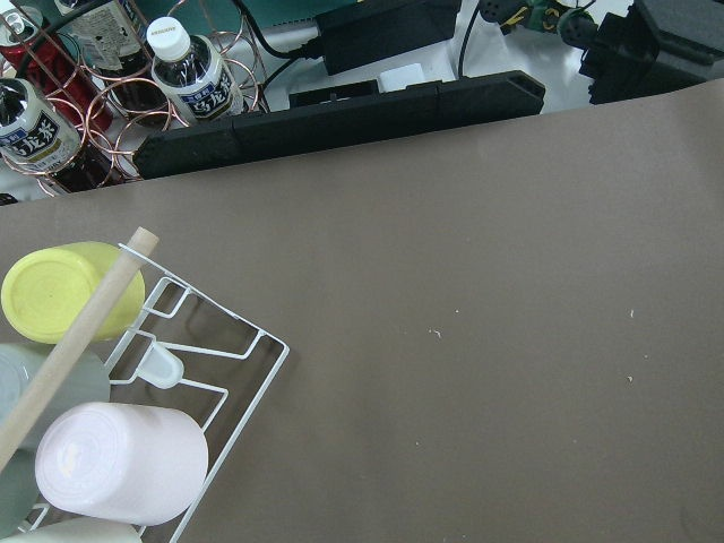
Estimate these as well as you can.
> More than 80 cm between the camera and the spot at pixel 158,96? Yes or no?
no
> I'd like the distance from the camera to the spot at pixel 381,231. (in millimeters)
484
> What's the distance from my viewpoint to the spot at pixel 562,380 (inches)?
17.1
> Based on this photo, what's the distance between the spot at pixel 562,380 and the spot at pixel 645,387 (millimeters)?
66
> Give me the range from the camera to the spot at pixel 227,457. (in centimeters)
43.4
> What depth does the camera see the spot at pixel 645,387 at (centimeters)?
43.0
